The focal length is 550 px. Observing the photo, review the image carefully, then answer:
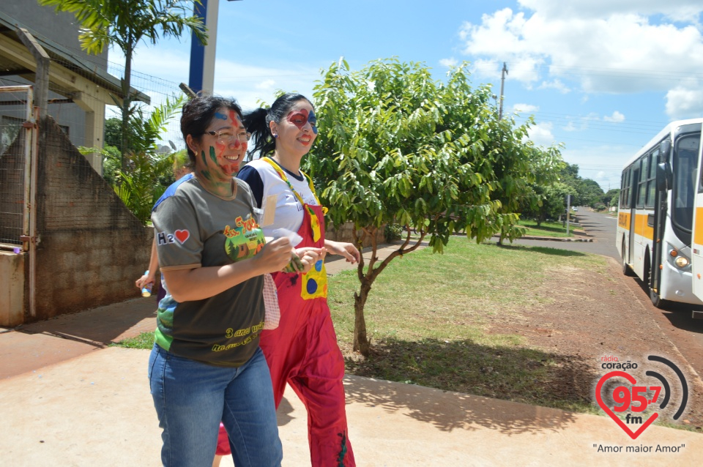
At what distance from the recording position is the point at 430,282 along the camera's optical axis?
34.3 ft

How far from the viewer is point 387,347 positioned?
5.76 metres

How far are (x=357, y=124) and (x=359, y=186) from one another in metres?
0.64

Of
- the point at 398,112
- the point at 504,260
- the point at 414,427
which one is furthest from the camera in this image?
the point at 504,260

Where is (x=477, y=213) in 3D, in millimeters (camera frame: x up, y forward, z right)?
(159, 4320, 997)

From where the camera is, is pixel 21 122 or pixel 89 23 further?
pixel 89 23

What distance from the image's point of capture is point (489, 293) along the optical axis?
966cm

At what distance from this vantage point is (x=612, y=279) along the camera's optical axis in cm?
1284

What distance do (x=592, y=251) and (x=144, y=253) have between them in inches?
739

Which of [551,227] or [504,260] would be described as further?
[551,227]

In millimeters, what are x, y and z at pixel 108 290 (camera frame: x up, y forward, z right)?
(-691, 6668, -2967)

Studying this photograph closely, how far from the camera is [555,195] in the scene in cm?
3591

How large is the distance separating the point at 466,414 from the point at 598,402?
1.24 metres

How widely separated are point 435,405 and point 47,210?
4422mm

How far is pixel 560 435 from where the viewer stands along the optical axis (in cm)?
361

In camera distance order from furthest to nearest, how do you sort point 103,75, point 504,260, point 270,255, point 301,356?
point 504,260 → point 103,75 → point 301,356 → point 270,255

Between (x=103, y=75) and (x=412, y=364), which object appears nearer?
(x=412, y=364)

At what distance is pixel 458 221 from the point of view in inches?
178

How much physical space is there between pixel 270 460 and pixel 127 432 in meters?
1.75

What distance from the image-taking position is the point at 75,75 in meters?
9.92

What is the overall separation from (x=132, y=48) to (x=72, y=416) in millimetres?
5744

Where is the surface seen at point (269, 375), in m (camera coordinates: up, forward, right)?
(-0.54, 2.09, -0.31)

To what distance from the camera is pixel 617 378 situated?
16.5 feet
